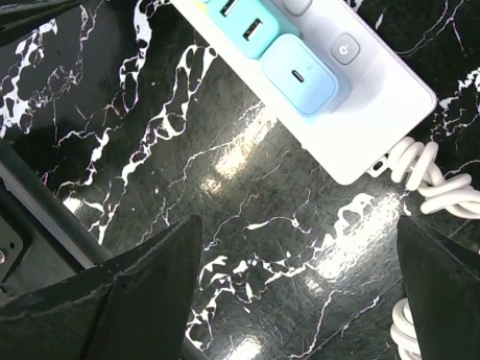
- Suppose two copies of the blue plug near x=313, y=89 slid sideways at the same speed in opposite directions. Which way, right or left, is the one that exits the photo last going? Format: JSON
- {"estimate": "left"}
- Ranking the objects by how close they appear to the image's bottom edge, closest first, does the teal USB plug near x=241, y=10 rank above the blue plug near x=313, y=89? Format: JSON
- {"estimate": "no"}
